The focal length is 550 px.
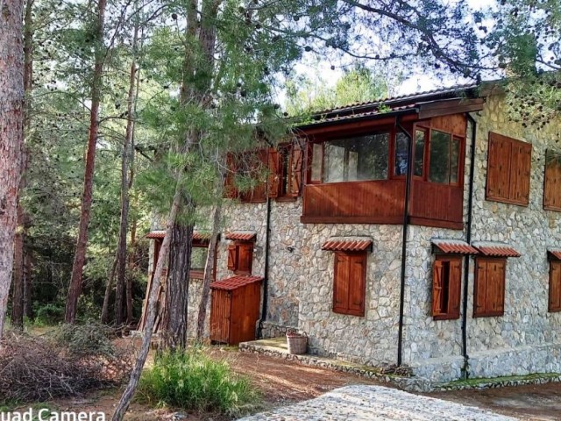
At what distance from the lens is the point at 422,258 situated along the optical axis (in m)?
10.8

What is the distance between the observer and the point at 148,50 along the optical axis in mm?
7086

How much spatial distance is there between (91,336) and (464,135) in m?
8.31

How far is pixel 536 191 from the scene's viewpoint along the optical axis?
13742 millimetres

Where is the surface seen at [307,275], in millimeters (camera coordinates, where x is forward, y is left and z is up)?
(12211, -591, -1443)

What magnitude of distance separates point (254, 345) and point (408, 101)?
20.7 feet

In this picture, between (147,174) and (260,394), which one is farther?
(260,394)

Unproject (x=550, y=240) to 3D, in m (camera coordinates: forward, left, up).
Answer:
(14.16, -6.93, -0.78)

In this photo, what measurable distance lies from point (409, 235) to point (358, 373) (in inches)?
110

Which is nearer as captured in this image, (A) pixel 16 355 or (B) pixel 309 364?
(A) pixel 16 355

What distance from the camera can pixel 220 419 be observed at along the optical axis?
6.54 m

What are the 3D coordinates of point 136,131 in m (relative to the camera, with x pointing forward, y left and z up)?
(19.44, 5.07, 2.79)

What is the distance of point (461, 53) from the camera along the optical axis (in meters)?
7.92

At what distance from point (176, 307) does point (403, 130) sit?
5.36 m

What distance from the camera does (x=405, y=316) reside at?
10.4 meters

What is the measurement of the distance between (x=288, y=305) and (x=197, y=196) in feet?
24.0

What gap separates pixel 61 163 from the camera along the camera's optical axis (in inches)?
661

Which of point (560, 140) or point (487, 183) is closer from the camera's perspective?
point (487, 183)

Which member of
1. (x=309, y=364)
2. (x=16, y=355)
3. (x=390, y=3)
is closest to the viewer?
(x=16, y=355)

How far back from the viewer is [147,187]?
677 cm

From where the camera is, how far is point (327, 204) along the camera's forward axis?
469 inches

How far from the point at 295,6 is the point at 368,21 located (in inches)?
50.2

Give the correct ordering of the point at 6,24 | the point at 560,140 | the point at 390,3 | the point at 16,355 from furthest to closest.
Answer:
the point at 560,140 > the point at 390,3 > the point at 16,355 > the point at 6,24
